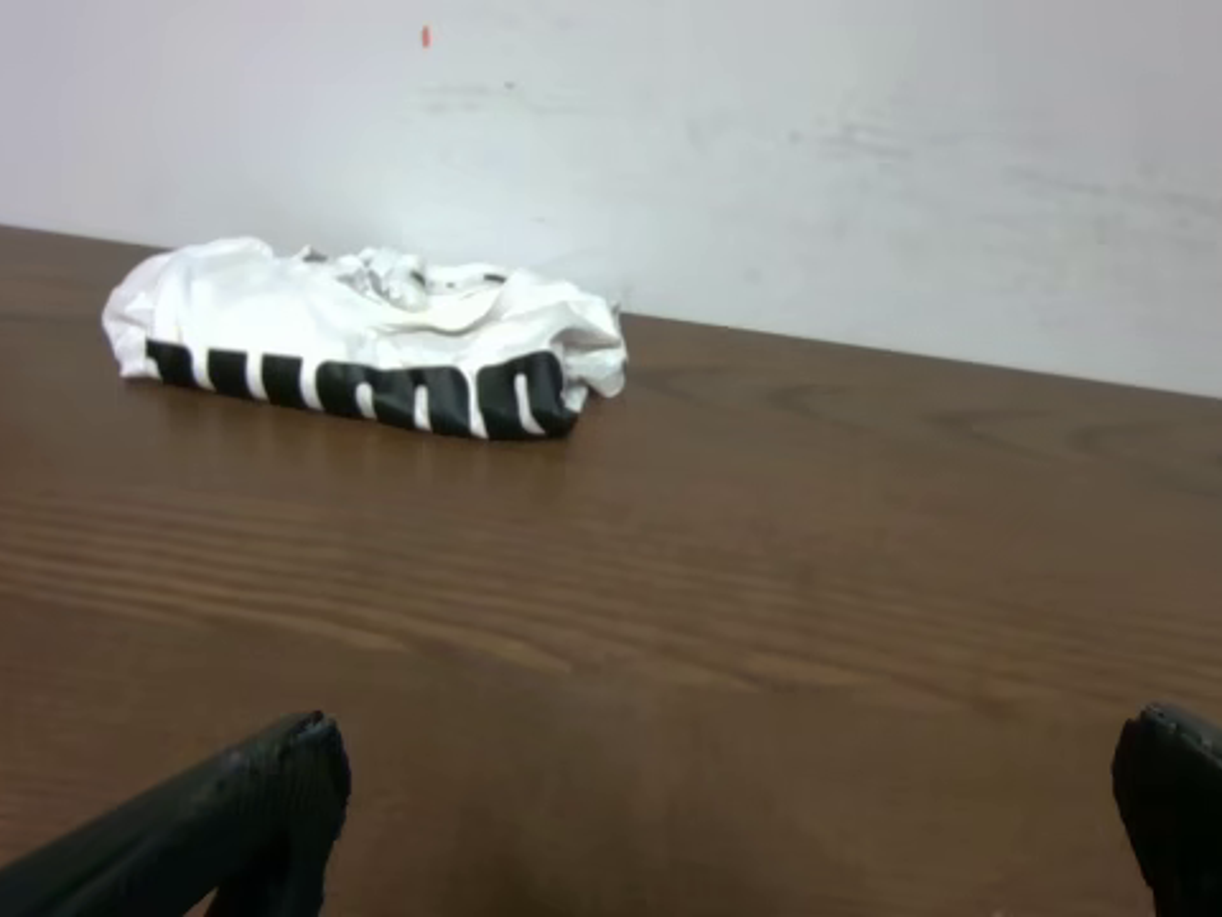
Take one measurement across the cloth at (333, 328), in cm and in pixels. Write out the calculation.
Physical span ~ 29.3 cm
Endpoints: (113, 295), (622, 373)
Apparent span = sqrt((622 - 113)**2 + (373 - 295)**2) = 515 px
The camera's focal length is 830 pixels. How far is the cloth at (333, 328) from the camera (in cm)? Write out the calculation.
Depth = focal length * physical span / apparent span = 830 * 29.3 / 515 = 47.2 cm
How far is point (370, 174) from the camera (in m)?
0.57
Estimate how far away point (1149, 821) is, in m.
0.09
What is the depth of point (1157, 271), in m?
0.59
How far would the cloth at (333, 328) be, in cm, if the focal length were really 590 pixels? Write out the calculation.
Depth = focal length * physical span / apparent span = 590 * 29.3 / 515 = 33.6 cm
